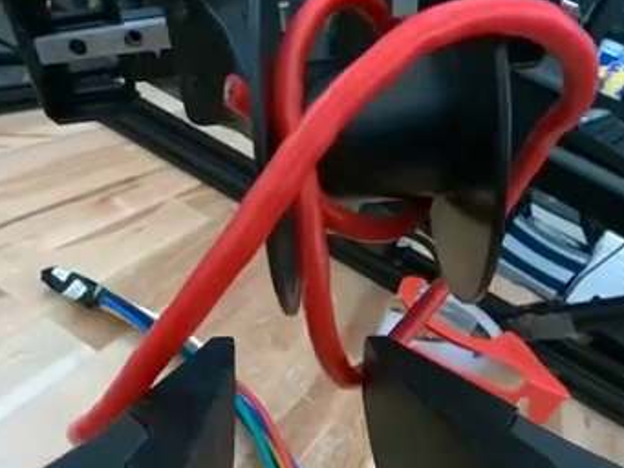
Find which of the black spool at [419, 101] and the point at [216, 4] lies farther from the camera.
The point at [216, 4]
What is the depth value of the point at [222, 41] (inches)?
7.0 in
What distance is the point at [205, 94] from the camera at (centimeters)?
19.9 cm
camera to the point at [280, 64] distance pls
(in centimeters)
9.7 cm
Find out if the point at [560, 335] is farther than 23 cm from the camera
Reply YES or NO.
YES
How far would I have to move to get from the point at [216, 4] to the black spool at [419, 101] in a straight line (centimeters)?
9.5 cm
